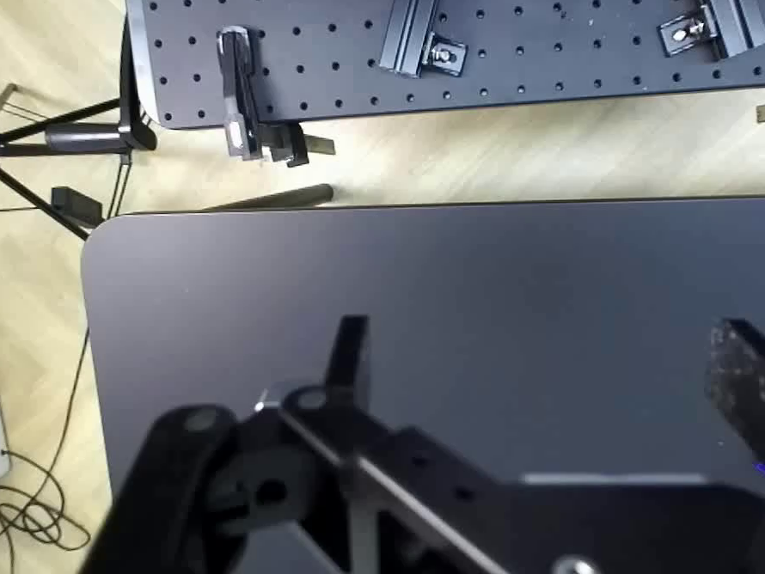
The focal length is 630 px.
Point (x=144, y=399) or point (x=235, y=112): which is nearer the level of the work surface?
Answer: Point (x=144, y=399) is lower.
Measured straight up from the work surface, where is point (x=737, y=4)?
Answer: It's 1.9 centimetres up.
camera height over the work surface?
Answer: The camera is at 53.5 centimetres.
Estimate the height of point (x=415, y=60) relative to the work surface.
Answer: Its height is 1.6 centimetres.
